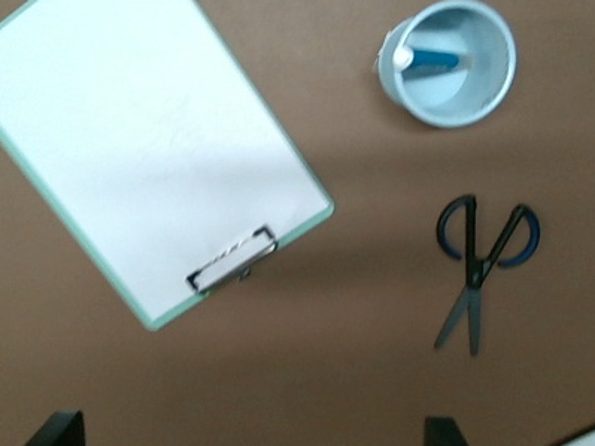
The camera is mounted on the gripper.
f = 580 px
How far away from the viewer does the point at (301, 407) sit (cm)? The camera is 59.8cm from the point at (301, 407).
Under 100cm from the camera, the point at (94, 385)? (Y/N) Y.
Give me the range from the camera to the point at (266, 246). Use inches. That's 21.6in.
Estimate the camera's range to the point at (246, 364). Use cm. Approximately 58.7cm.
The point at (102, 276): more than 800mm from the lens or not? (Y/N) N.
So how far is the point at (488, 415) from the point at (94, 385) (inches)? I get 16.1in.
